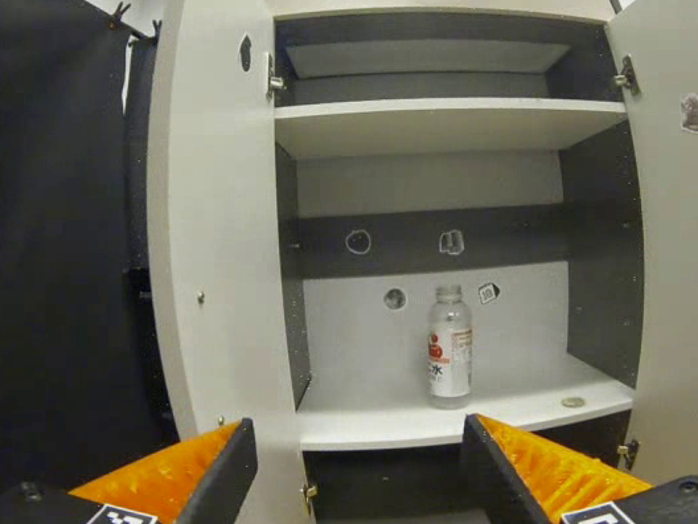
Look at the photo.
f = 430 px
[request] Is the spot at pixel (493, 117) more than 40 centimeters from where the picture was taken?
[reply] Yes.
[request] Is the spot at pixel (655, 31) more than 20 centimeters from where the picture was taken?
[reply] Yes.
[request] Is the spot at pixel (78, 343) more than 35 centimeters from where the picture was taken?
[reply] Yes.
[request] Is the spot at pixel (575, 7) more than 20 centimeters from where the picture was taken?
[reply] Yes.
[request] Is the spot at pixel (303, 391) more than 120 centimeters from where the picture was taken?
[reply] No.
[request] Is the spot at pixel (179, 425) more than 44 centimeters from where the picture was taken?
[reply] No.
